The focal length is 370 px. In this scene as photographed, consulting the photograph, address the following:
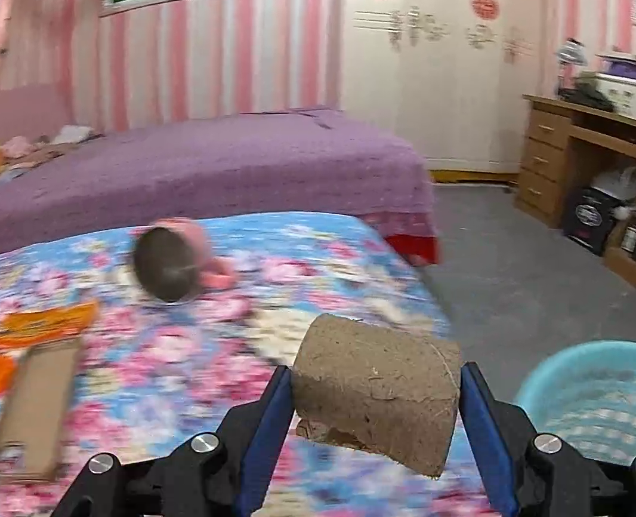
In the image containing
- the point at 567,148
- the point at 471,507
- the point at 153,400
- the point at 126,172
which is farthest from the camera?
the point at 567,148

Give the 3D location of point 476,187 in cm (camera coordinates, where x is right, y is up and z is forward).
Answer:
(113.6, 53.6, 248.1)

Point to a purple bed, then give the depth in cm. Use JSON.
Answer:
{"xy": [185, 170], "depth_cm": 98.9}

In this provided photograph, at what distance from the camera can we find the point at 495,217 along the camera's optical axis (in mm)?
1943

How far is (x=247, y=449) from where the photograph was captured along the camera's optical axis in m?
0.075

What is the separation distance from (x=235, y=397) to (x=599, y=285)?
161.2 centimetres

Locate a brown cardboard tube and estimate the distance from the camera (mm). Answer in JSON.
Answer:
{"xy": [377, 394], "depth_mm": 108}

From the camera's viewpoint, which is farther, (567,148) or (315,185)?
(567,148)

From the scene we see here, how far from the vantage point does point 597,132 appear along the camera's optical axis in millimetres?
1341

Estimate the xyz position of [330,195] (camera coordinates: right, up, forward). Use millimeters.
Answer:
(34, 178, 1035)

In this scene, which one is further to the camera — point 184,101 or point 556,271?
point 184,101

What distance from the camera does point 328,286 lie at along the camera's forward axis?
0.339m

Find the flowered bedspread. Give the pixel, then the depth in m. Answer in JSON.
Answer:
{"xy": [165, 379], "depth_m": 0.248}

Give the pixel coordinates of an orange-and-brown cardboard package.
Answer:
(43, 326)

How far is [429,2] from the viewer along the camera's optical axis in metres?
1.966

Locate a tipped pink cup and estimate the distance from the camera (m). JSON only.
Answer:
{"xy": [175, 262], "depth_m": 0.347}

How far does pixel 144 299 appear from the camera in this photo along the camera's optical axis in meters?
0.340

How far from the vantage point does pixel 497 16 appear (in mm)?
2023

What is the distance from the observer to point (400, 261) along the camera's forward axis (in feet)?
1.536

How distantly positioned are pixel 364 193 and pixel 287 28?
219.4cm

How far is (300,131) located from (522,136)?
1.996m

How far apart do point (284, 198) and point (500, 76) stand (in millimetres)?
2191
